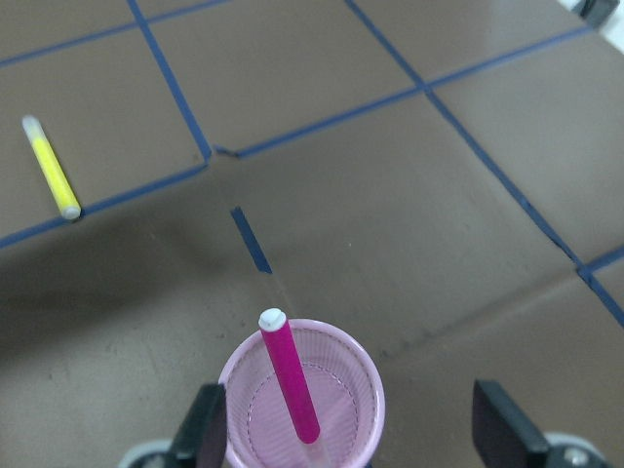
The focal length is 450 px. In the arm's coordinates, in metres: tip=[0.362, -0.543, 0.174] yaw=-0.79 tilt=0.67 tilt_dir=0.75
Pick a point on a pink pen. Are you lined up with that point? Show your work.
Pink pen: pixel (274, 322)
Where the gripper would land if lowered vertically: (328, 462)
Gap right in the picture: about -0.031 m
Gap up in the picture: about 0.054 m
Picture right, in the arm's axes = (cos(yaw), sin(yaw)) = (cos(-0.79), sin(-0.79)) = (0.704, -0.710)
Picture up, in the arm's axes = (-sin(yaw), cos(yaw)) = (0.710, 0.704)
Move = gap right * picture right + gap up * picture up = -0.031 * (0.704, -0.710) + 0.054 * (0.710, 0.704) = (0.017, 0.060) m
Target = tip + move = (0.362, -0.543) + (0.017, 0.060) = (0.379, -0.483) m
Distance to move = sqrt(0.017^2 + 0.060^2) = 0.062 m
Lined up (within 0.02 m)? 0.062 >= 0.02, so no
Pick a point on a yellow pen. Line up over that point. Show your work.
Yellow pen: pixel (63, 195)
Where the gripper would land if lowered vertically: (328, 462)
Gap right in the picture: about -0.232 m
Gap up in the picture: about 0.214 m
Picture right, in the arm's axes = (cos(yaw), sin(yaw)) = (cos(-0.79), sin(-0.79)) = (0.704, -0.710)
Picture up, in the arm's axes = (-sin(yaw), cos(yaw)) = (0.710, 0.704)
Move = gap right * picture right + gap up * picture up = -0.232 * (0.704, -0.710) + 0.214 * (0.710, 0.704) = (-0.011, 0.315) m
Target = tip + move = (0.362, -0.543) + (-0.011, 0.315) = (0.351, -0.228) m
Distance to move = sqrt((-0.011)^2 + 0.315^2) = 0.315 m
Lined up before moving (within 0.02 m)? 0.315 >= 0.02, so no
